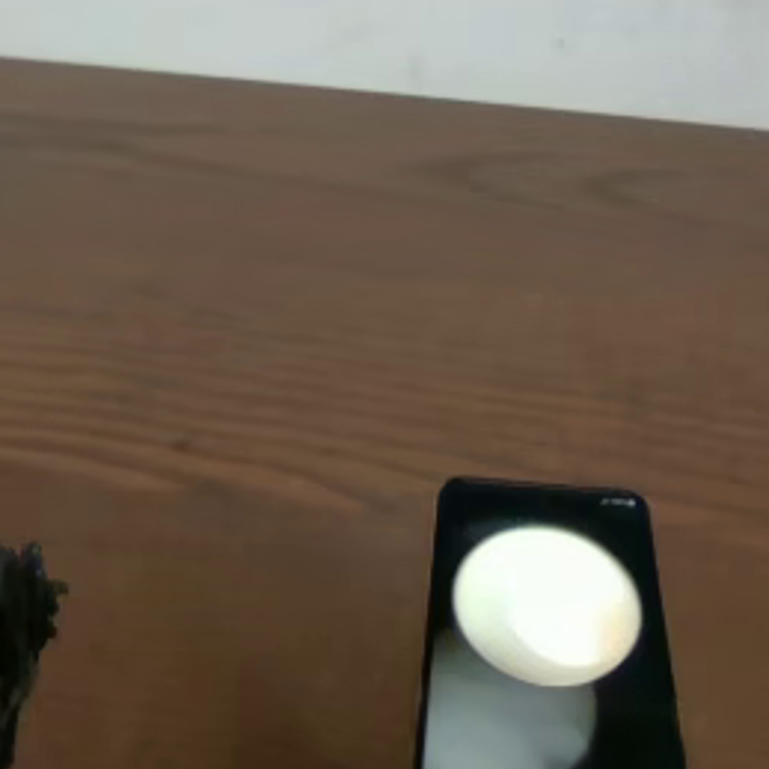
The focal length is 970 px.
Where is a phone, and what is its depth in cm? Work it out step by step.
Location: (550, 708)
Edges: (426, 635), (666, 635)
Apparent span = 666 - 426 = 240 px
True span ≈ 7.0 cm
Depth = focal length × true span / apparent span = 970 × 7.0 / 240 = 28.3 cm
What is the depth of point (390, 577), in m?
0.30
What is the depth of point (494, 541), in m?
0.30
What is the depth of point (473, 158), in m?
0.55
